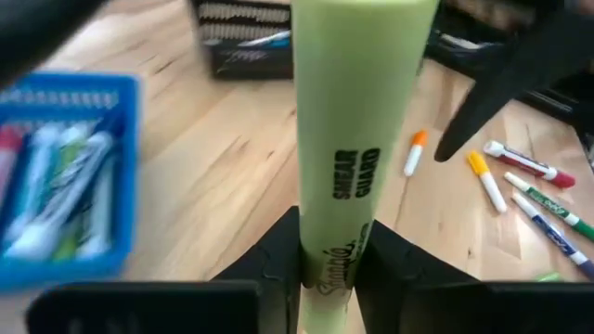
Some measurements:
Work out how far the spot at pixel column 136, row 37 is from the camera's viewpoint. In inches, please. 14.2 in
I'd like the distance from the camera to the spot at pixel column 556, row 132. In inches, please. 19.8 in
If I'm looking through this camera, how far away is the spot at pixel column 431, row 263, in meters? 0.066 m
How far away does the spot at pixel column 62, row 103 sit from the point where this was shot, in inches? 9.0 in
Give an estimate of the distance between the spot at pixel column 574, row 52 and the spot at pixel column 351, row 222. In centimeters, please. 13.2 cm
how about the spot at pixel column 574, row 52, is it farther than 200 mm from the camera Nope
